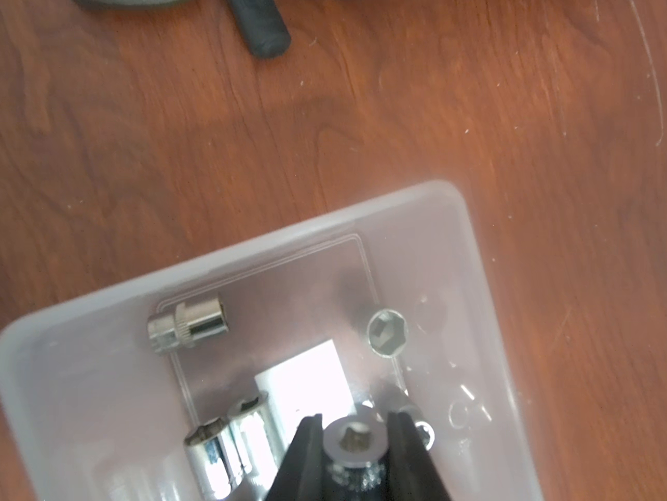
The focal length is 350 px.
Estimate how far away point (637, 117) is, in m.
0.219
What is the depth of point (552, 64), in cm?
20.0
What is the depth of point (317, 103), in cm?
16.1
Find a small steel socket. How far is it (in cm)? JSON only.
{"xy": [179, 327], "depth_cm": 13.2}
